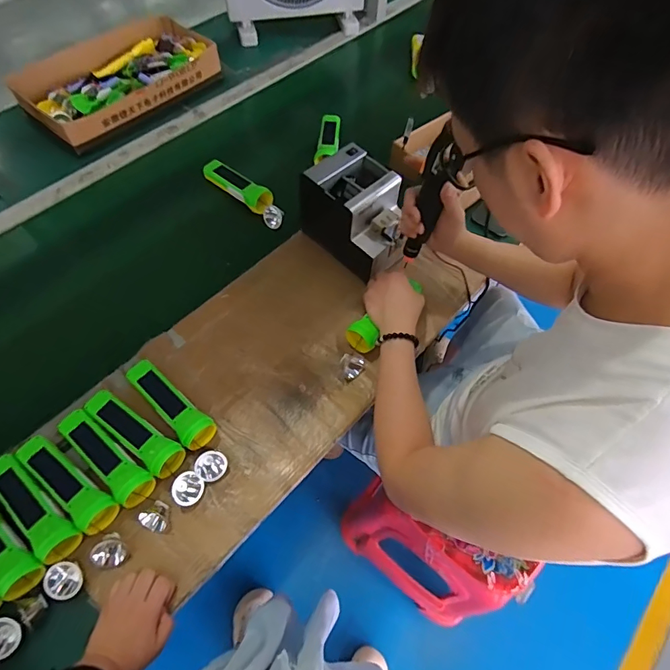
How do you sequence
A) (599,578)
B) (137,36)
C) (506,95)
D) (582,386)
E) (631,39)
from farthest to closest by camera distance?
(599,578) > (137,36) > (582,386) > (506,95) > (631,39)

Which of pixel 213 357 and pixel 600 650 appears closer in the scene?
pixel 213 357

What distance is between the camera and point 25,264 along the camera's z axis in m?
0.819

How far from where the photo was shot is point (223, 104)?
1.052 m

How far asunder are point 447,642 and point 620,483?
3.826 ft

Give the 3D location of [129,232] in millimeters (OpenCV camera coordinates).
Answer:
(-388, -192, 840)

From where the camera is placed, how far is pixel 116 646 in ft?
1.614

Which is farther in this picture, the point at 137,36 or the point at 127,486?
the point at 137,36

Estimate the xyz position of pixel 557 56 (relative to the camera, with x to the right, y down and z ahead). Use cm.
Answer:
(12.5, -15.6, 25.2)

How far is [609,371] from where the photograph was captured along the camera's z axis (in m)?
0.342

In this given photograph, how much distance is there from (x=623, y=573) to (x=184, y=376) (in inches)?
53.14

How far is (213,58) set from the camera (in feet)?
3.445

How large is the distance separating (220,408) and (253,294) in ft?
0.719

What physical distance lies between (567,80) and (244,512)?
59.1 cm

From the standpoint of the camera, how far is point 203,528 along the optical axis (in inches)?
23.42

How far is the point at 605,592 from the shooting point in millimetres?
1232

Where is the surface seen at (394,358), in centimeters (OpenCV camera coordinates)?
(8.7, 3.5, 64.2)

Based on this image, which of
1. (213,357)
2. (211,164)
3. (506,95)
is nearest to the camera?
(506,95)

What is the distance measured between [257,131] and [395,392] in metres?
0.861

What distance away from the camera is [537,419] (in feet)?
1.209

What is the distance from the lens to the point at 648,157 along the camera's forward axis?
270 mm

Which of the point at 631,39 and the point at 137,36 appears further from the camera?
the point at 137,36

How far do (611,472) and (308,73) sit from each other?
1.191m
